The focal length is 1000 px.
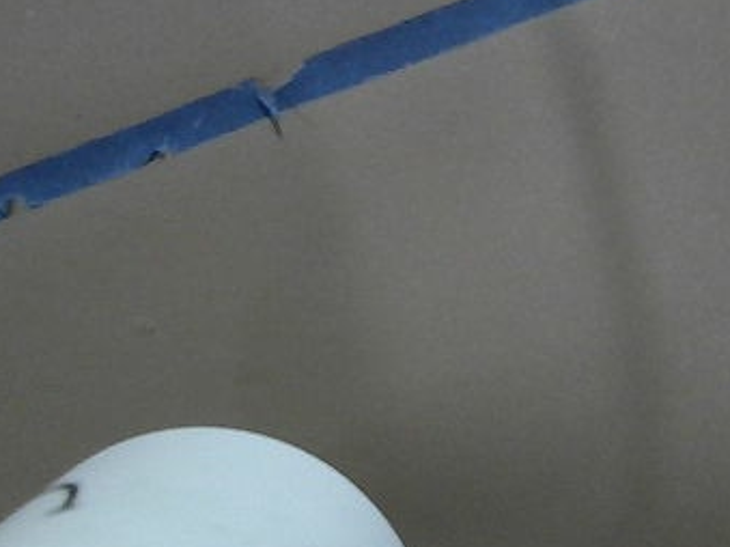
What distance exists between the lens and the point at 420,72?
22.6 centimetres

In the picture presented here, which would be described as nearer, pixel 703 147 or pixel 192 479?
pixel 192 479

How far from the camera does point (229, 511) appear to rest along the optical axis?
0.144 m

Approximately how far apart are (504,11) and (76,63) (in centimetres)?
9.9

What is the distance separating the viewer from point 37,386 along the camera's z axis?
0.240m

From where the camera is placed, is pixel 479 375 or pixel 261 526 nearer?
pixel 261 526

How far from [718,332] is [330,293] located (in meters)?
0.090

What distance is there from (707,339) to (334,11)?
114mm

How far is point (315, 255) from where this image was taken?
233mm

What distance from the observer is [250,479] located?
16.0 centimetres

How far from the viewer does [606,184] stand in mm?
228

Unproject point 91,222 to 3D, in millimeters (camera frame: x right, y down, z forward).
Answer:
(-65, -12, 234)

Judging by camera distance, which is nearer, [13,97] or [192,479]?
[192,479]

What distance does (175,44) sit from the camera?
227 mm

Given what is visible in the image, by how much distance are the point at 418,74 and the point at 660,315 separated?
0.258 ft

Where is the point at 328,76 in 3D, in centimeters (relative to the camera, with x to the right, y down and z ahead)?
(-0.8, -4.5, 22.7)

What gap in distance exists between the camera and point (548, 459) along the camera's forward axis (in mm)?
239

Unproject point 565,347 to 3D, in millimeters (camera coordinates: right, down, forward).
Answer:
(47, 17, 235)

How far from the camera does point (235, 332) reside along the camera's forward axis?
23.7 cm

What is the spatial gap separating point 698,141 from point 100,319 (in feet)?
0.476

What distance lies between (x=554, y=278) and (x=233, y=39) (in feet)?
0.302
